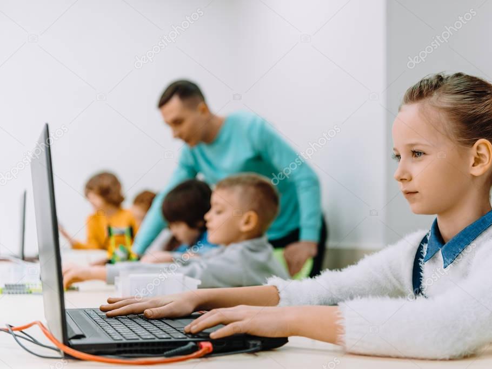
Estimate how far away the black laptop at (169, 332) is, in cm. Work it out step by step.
Opposite edges: (41, 130), (282, 346)
Actual size ≈ 39.0 cm
Size in the image = √((282 − 41)² + (346 − 130)²) = 324 px
Focal length ≈ 580 px
Distance = focal length × actual size ÷ size in the image = 580 × 39.0 ÷ 324 = 69.8 cm
